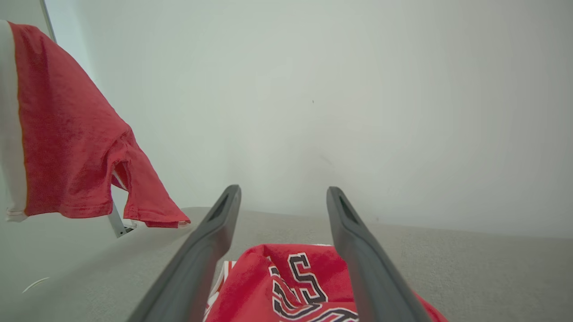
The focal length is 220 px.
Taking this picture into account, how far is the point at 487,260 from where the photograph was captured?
28.2 cm

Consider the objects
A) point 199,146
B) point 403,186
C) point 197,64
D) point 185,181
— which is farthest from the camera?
point 185,181

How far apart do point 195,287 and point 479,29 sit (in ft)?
1.918

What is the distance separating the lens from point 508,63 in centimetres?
38.8

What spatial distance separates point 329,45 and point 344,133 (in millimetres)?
212

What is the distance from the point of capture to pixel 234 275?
201 millimetres

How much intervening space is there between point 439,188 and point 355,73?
0.332m

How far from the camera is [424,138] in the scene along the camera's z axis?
48.7 cm

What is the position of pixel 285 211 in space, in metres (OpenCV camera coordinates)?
(0.003, 0.164, 0.706)

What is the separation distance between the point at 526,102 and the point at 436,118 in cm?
15.2

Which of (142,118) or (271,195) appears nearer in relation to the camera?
(271,195)

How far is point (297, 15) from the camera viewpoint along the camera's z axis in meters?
0.522

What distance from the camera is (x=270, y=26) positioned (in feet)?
1.823

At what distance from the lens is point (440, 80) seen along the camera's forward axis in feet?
1.453

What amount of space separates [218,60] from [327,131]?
1.260ft

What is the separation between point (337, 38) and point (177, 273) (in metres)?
0.560

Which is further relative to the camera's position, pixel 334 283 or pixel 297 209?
pixel 297 209

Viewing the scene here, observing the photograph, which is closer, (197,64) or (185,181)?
(197,64)

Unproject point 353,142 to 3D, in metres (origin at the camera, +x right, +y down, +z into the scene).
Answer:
(0.173, -0.046, 0.555)

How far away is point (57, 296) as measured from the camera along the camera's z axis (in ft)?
1.047

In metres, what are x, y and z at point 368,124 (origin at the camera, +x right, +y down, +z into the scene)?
(0.200, -0.087, 0.528)

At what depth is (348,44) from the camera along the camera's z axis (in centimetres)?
49.4

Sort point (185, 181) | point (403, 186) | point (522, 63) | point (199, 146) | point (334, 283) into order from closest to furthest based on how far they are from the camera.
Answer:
point (334, 283)
point (522, 63)
point (403, 186)
point (199, 146)
point (185, 181)
